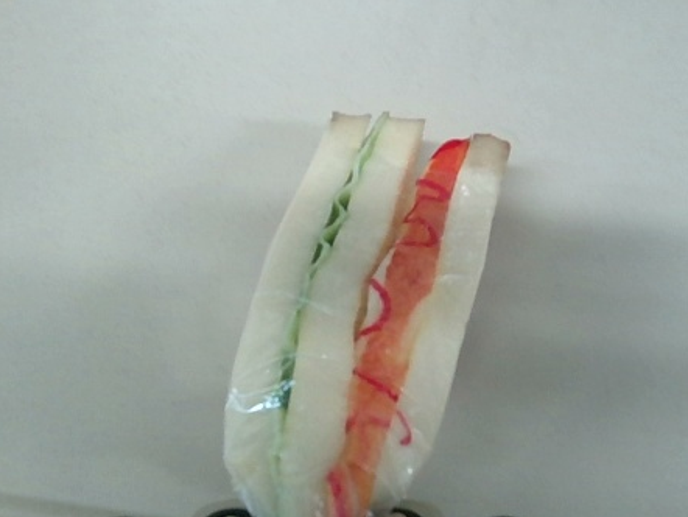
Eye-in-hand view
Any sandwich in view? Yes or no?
yes
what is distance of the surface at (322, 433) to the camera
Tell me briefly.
I'd estimate 12.2 cm.
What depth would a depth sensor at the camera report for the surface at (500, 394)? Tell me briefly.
Somewhere near 22.8 cm.
